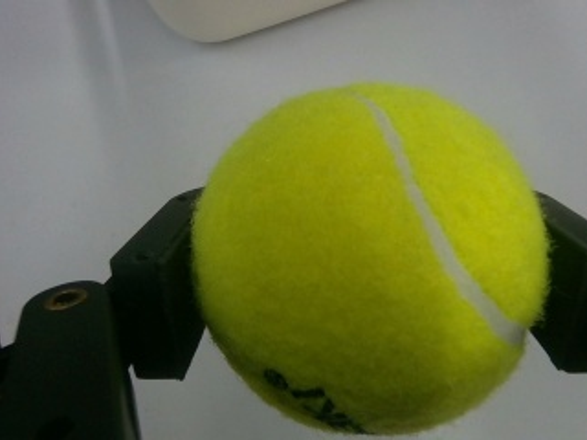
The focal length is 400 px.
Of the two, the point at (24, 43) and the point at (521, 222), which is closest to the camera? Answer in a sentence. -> Of the point at (521, 222) and the point at (24, 43), the one nearer the lens is the point at (521, 222).
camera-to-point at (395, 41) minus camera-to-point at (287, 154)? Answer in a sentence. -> How much farther the point at (395, 41) is than the point at (287, 154) from the camera: 16.3 centimetres.
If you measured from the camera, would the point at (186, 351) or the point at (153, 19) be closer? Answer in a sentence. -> Depth-wise, of the point at (186, 351) and the point at (153, 19), the nearer is the point at (186, 351).
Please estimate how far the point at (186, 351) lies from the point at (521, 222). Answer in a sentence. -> Going straight from the point at (186, 351) to the point at (521, 222) covers 6.7 centimetres.
